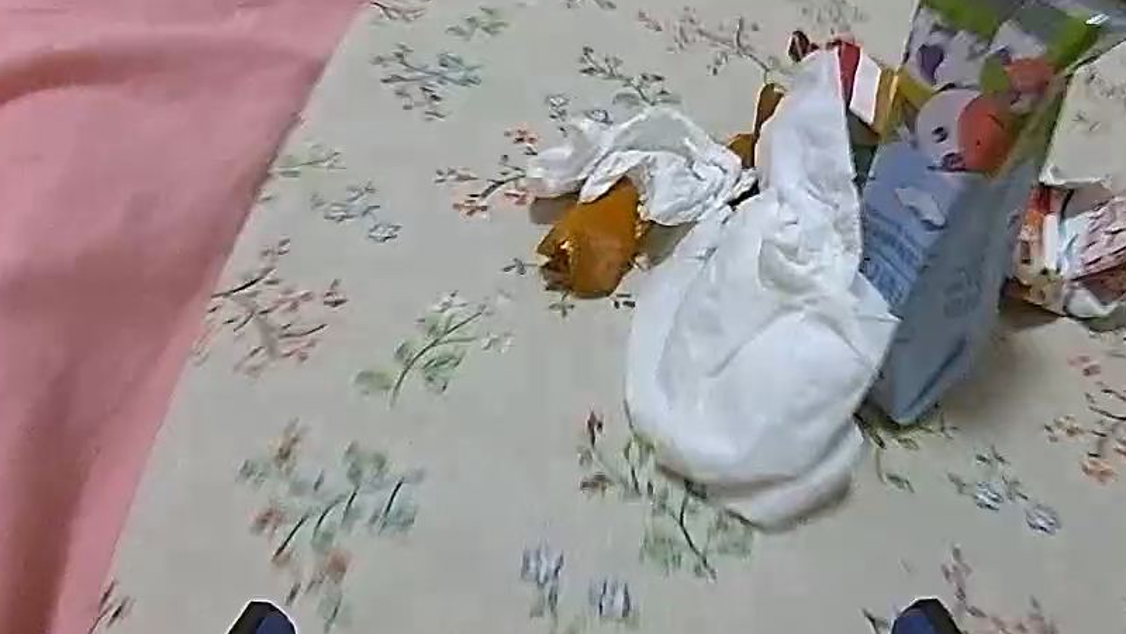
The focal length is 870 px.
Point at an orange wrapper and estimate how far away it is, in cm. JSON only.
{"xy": [594, 243], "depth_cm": 25.2}
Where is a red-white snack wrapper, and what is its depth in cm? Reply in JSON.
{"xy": [1080, 243], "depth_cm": 27.0}
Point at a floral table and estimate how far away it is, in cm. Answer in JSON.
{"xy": [594, 595], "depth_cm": 19.5}
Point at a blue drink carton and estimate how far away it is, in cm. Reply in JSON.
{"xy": [960, 172], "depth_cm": 18.0}
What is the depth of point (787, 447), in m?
0.203
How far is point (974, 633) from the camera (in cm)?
19.3
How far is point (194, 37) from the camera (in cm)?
29.5
